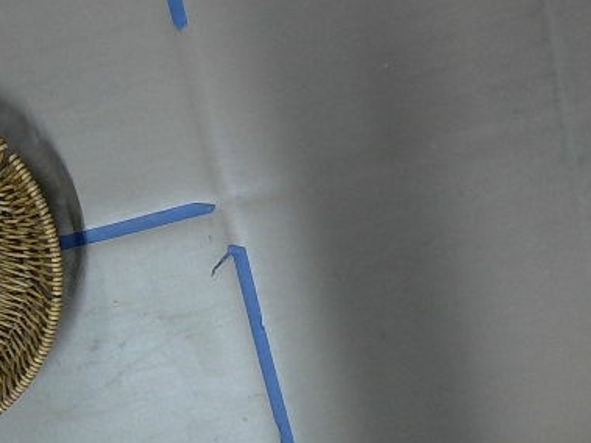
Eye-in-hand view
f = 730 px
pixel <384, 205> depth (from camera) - 510 millimetres
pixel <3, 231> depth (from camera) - 479 millimetres
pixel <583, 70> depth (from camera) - 503 millimetres
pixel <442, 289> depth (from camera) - 520 millimetres
